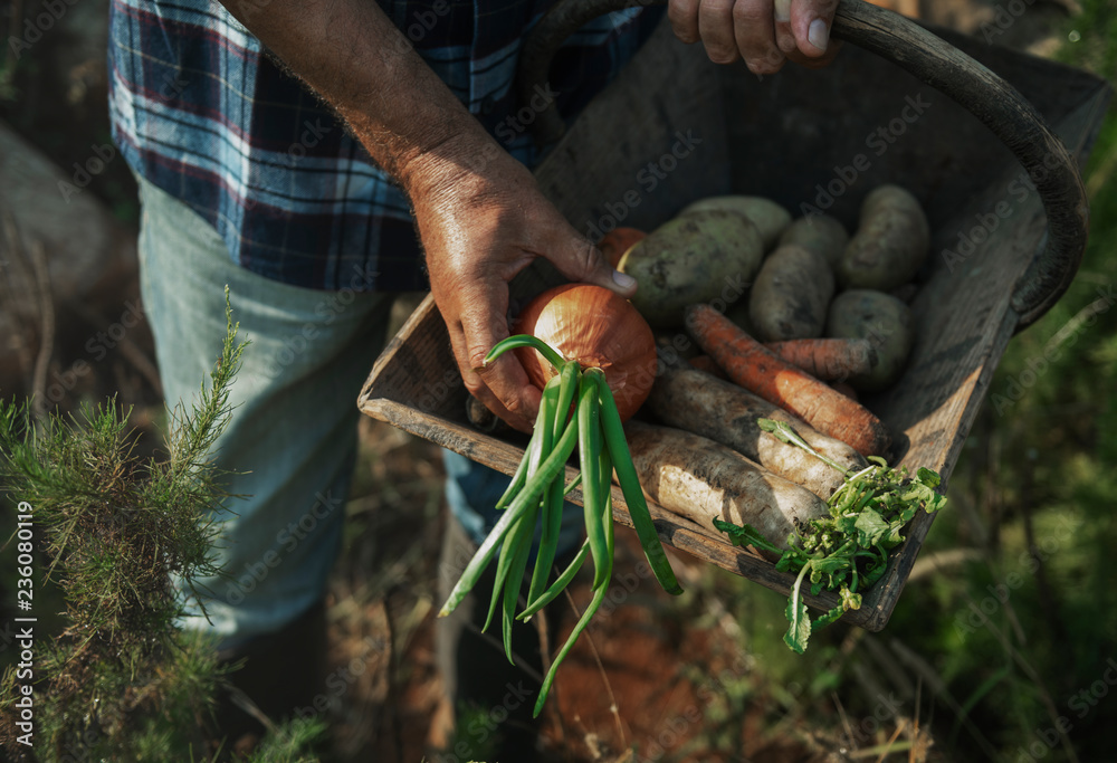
- Tell me which of the onion @ (x=592, y=340) and the denim jeans sits nearer to the lens.
- The onion is the nearer one.
- Please check if the potato @ (x=693, y=264)'s width goes beyond 3 cm.
- Yes.
- How far apart, point to point, are the denim jeans @ (x=277, y=417) and the onion @ (x=592, y=340)?
- 29.7 cm or so.
- What's the onion @ (x=592, y=340)'s width?
- roughly 9.0 cm
